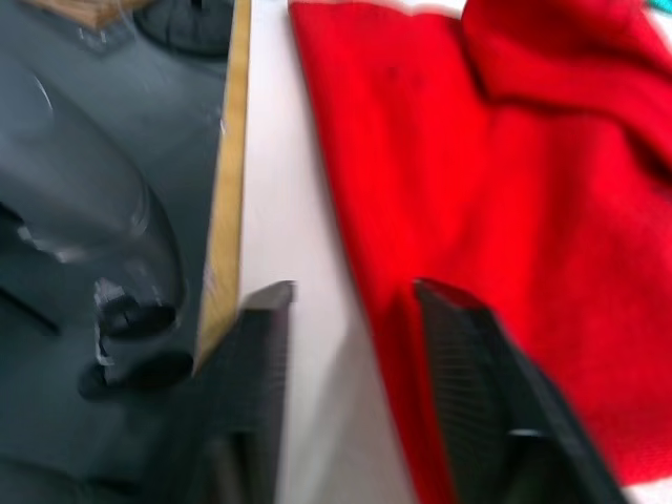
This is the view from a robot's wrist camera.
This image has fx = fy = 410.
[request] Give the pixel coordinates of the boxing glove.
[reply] Not found.
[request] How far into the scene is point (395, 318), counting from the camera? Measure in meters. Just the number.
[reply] 0.106
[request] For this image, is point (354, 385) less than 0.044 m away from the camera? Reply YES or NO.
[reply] NO.
